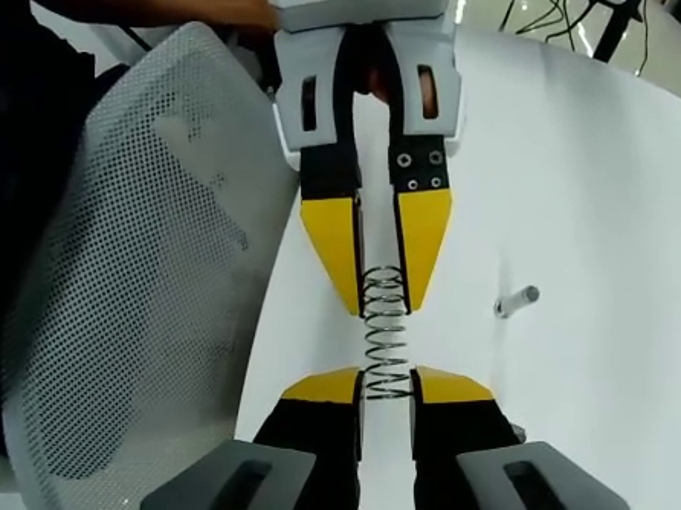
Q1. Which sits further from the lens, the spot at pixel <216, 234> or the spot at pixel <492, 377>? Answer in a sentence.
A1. Of the spot at pixel <492, 377> and the spot at pixel <216, 234>, the more distant from the viewpoint is the spot at pixel <216, 234>.

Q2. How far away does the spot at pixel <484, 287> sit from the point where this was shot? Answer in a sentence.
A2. Measured from the camera, the spot at pixel <484, 287> is 0.240 m away.

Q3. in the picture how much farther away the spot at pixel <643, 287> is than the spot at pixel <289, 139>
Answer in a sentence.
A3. Taking the spot at pixel <289, 139> as the reference, the spot at pixel <643, 287> is farther away by 0.086 m.

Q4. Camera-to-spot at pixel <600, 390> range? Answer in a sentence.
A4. The depth at the spot at pixel <600, 390> is 0.190 m.

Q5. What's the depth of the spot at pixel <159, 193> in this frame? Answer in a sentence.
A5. Looking through the camera, the spot at pixel <159, 193> is about 0.209 m away.

